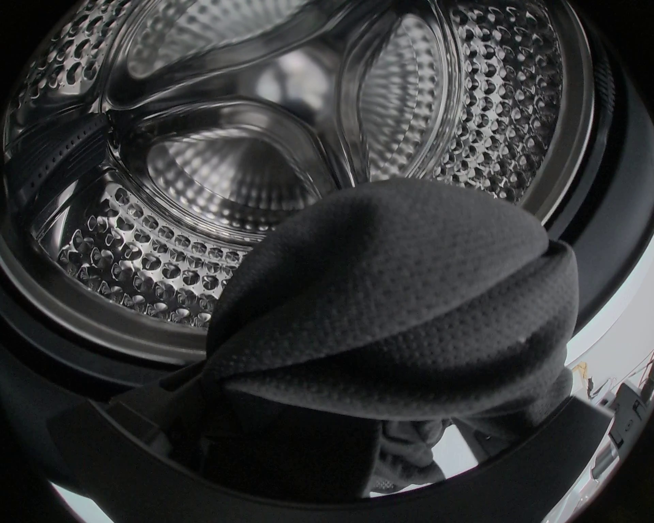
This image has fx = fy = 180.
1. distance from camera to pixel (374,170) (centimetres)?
26.3cm
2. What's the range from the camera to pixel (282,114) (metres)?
0.160m
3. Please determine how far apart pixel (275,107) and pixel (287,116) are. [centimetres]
1.7cm
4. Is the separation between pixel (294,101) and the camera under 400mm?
Yes
